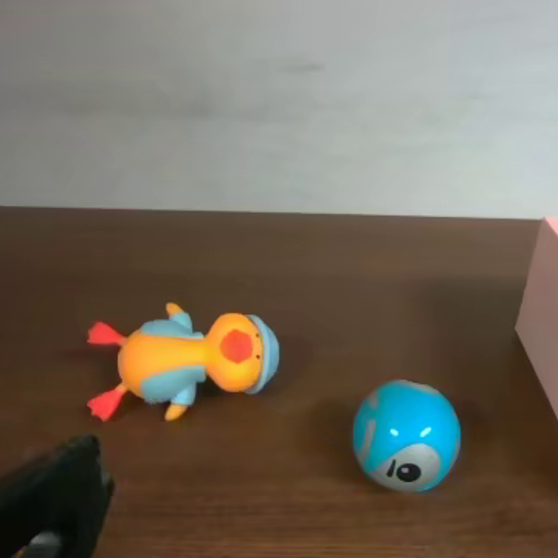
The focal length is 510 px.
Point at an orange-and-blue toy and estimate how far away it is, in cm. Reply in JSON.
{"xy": [169, 355], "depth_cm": 31.2}
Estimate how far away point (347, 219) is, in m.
0.612
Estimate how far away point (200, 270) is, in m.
0.495
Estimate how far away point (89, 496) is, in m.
0.088
